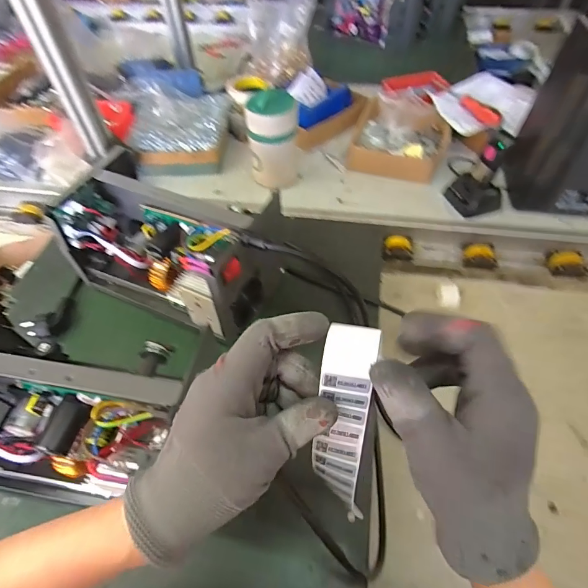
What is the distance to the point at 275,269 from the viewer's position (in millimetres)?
580

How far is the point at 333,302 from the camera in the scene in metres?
0.598

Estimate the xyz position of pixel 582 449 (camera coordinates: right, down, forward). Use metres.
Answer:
(0.397, 0.215, 0.517)

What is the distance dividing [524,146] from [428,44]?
0.692m

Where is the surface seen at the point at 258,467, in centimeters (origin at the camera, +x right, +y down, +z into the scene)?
(-1.8, 8.9, 19.1)

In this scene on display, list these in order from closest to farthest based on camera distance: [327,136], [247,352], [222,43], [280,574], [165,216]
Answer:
[247,352]
[280,574]
[165,216]
[327,136]
[222,43]

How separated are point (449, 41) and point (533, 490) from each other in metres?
1.298

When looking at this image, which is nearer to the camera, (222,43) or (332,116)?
(332,116)

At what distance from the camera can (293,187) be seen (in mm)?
769

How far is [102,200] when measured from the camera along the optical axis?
527 mm

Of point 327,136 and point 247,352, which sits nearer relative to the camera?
point 247,352

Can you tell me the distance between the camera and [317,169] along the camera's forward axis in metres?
0.804

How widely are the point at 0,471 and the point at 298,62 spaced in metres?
0.966

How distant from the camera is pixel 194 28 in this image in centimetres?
152.8

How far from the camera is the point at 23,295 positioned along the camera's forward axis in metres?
0.619

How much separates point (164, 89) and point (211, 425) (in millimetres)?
843

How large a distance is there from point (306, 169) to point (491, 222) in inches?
15.07

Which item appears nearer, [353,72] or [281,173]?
[281,173]

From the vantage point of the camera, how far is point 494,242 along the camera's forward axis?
2.298ft

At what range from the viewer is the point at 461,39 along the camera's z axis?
1223mm

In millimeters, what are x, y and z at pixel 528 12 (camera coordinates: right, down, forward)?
(838, -1005, 1340)

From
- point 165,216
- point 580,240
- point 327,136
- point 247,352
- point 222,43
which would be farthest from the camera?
point 222,43

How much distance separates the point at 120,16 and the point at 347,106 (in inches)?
54.55
